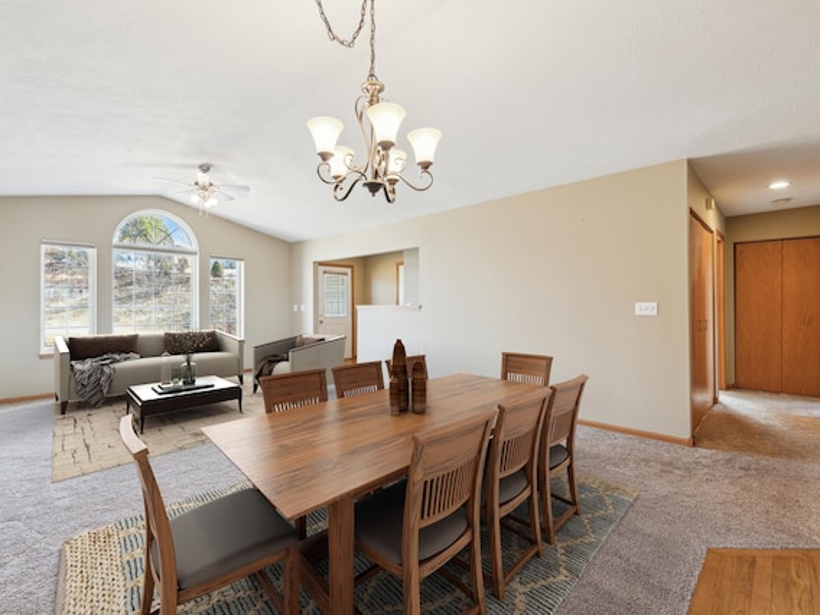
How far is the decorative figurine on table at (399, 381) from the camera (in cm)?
206.4
